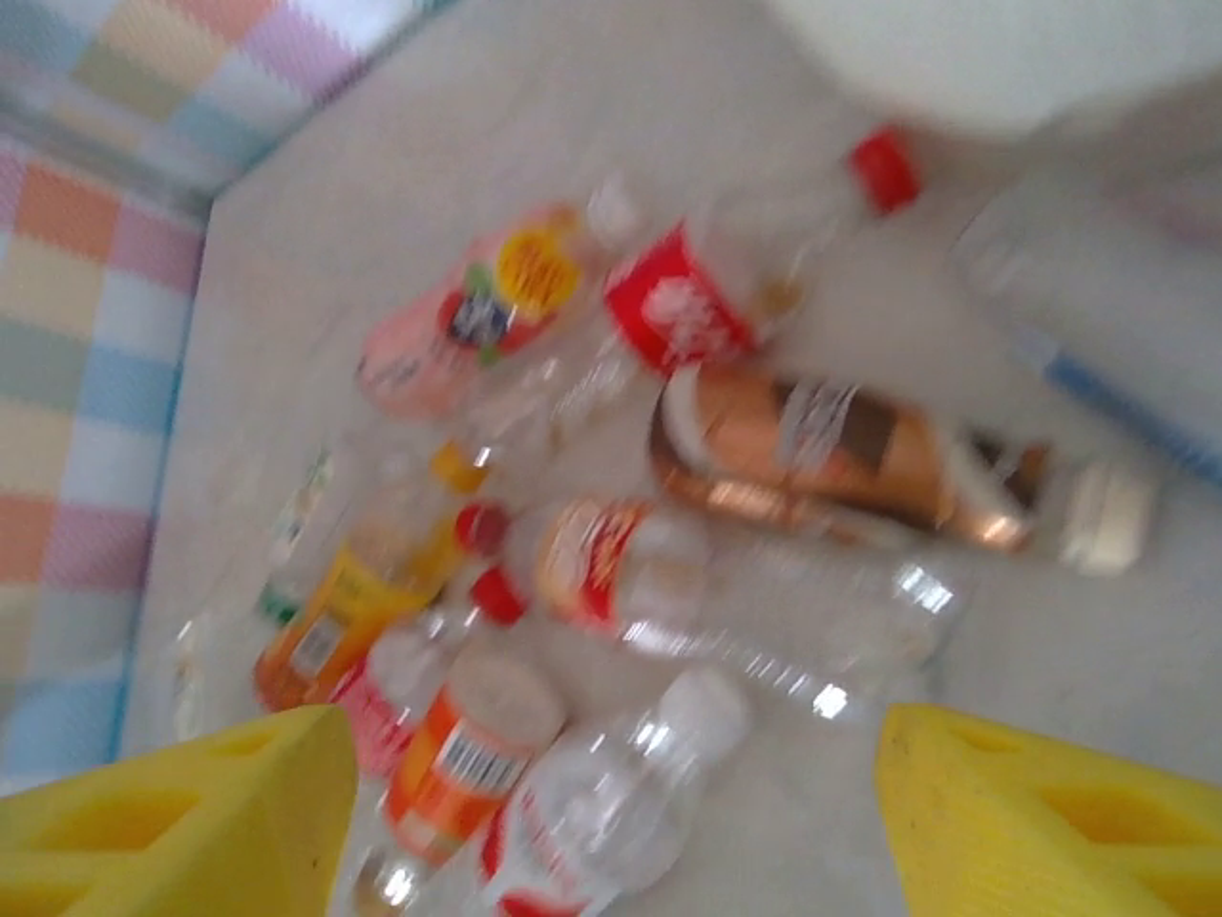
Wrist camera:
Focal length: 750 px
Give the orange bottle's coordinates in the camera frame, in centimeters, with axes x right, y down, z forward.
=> (-10.8, 4.6, 41.1)
